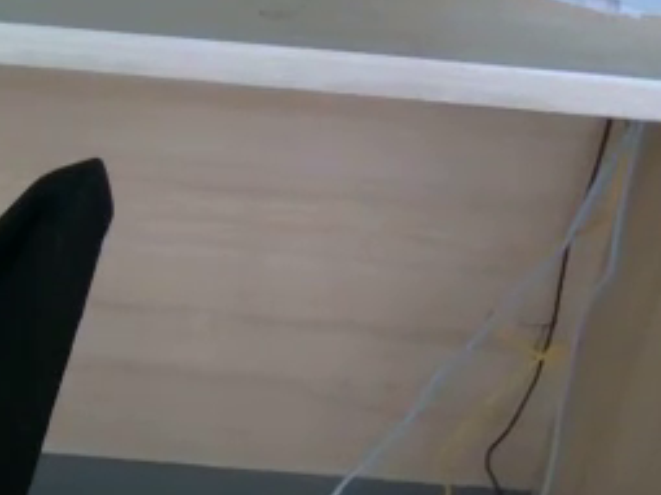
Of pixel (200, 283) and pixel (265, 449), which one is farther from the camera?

pixel (265, 449)

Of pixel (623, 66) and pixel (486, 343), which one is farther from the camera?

pixel (486, 343)

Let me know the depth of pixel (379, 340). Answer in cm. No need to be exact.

approximately 105 cm

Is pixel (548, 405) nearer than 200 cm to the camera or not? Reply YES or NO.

YES

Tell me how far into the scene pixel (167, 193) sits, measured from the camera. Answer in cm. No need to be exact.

approximately 94 cm

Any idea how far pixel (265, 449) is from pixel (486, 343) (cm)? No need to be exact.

approximately 38 cm

